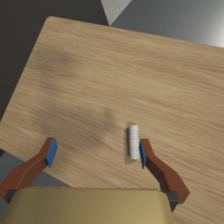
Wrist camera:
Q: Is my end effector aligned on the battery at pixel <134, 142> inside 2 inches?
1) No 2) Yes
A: 1
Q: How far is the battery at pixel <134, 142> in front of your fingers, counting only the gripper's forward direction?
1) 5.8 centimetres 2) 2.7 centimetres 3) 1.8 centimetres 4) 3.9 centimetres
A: 1
